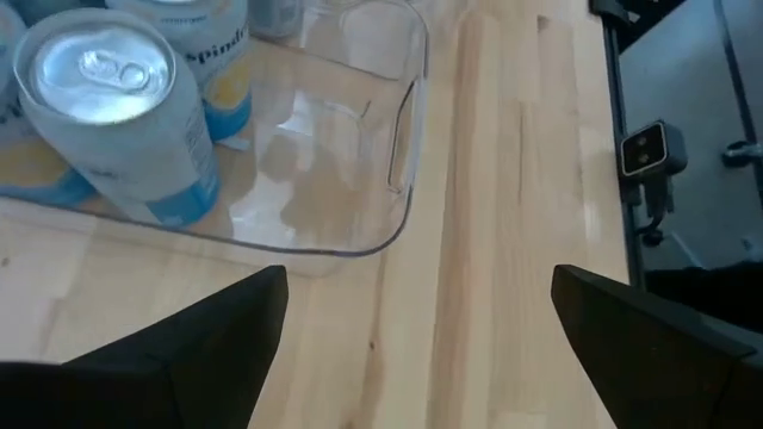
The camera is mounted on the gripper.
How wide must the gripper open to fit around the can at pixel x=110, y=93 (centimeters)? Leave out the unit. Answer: 6.4
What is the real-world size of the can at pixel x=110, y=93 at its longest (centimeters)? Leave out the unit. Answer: 12.2
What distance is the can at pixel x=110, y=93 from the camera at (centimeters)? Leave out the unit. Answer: 14.9
